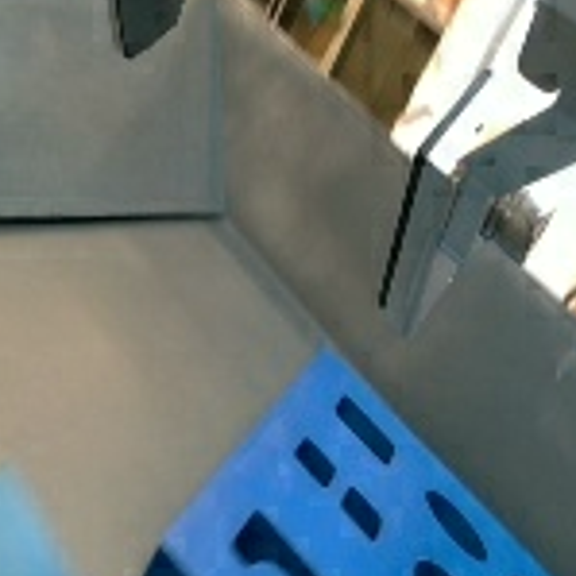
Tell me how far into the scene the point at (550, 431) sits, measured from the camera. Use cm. The depth is 52.4 cm.
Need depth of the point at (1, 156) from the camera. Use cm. I'd estimate 40.2 cm.
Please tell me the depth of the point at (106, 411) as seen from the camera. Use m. Roughly 0.350 m from the viewpoint.
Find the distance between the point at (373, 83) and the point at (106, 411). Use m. They're about 1.849 m apart.
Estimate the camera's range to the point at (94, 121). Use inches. The depth is 19.1 in.
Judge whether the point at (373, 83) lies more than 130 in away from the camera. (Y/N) N
